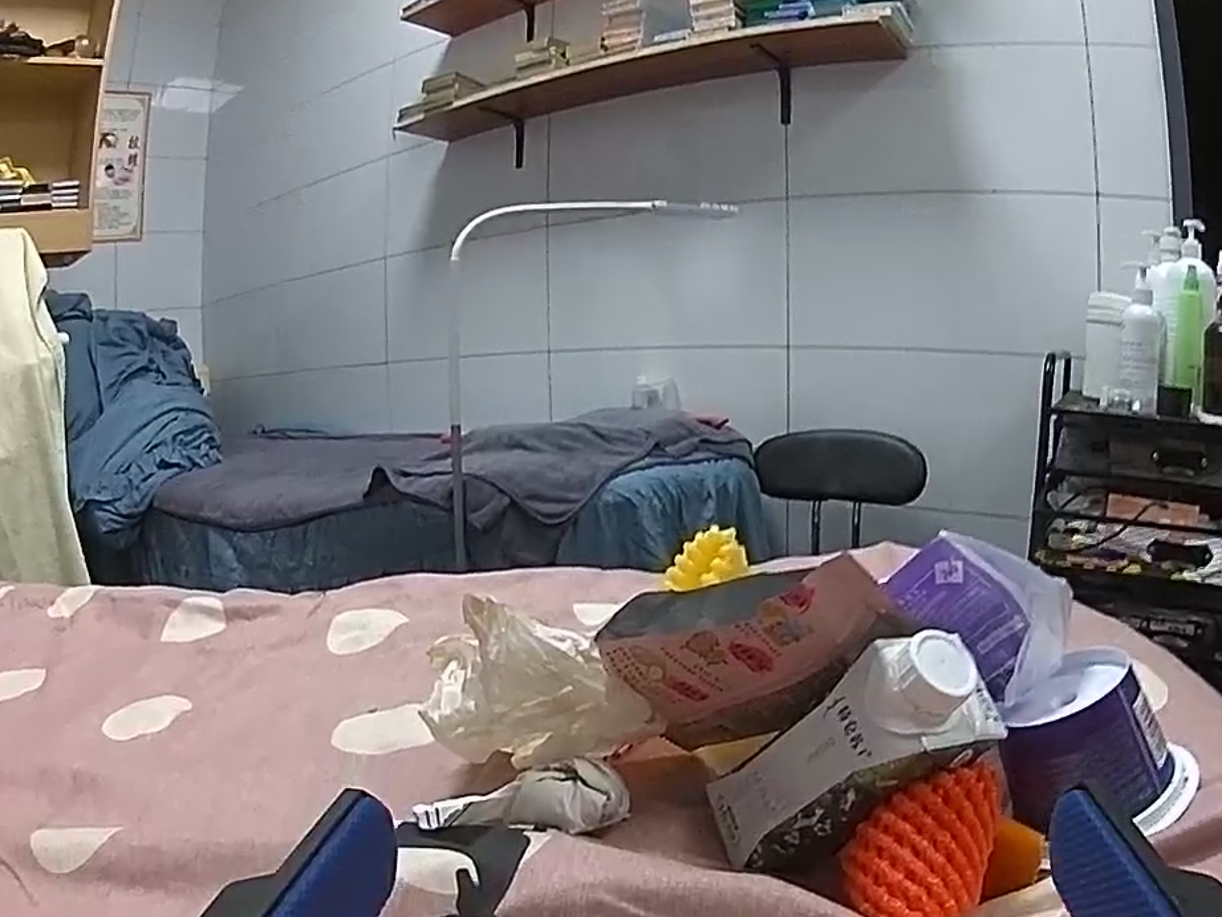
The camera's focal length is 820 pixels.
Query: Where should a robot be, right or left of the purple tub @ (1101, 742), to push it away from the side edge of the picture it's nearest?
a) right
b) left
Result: a
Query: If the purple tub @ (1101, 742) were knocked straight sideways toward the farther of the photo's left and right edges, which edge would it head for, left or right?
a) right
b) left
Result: b
